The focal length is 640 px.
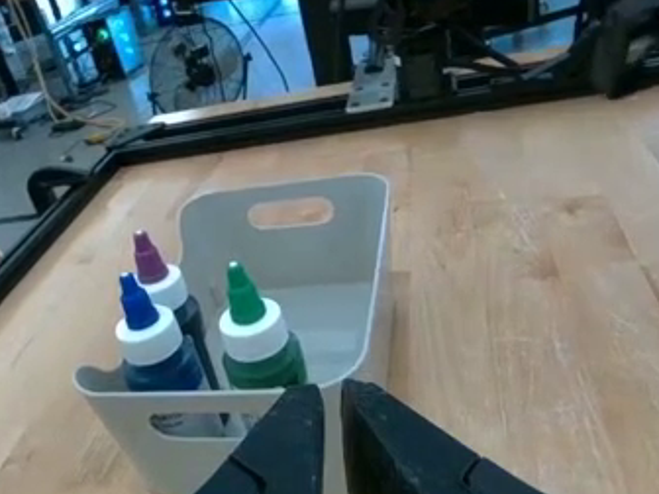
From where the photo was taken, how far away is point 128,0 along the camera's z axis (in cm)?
429.0

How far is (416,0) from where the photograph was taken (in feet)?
2.087

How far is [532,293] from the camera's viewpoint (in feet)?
1.375

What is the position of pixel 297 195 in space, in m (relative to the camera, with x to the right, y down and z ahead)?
(-0.023, -0.034, 0.427)

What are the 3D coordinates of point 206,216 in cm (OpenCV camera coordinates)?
(-8.8, -2.1, 44.9)

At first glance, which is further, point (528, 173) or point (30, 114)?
point (30, 114)

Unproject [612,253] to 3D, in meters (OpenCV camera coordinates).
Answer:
(0.186, 0.005, 0.440)

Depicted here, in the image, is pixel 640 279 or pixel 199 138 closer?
pixel 640 279

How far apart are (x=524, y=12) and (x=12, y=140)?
3.660 meters

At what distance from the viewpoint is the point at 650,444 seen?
0.996 feet

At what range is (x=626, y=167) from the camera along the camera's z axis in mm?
539

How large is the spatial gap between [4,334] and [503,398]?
15.42 inches

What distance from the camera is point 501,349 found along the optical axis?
377 millimetres

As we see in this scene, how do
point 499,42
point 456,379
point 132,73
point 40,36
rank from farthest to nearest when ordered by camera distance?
point 132,73, point 40,36, point 499,42, point 456,379

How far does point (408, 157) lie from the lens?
2.112 feet

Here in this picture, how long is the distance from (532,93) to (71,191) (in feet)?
1.696

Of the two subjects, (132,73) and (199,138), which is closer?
(199,138)

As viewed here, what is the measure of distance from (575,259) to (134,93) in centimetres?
391.9

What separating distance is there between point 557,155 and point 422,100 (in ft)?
0.619

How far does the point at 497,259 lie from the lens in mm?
458

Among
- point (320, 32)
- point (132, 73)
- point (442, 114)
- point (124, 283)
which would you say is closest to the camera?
point (124, 283)

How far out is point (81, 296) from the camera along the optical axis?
52.6 cm

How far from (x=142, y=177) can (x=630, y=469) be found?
2.005ft
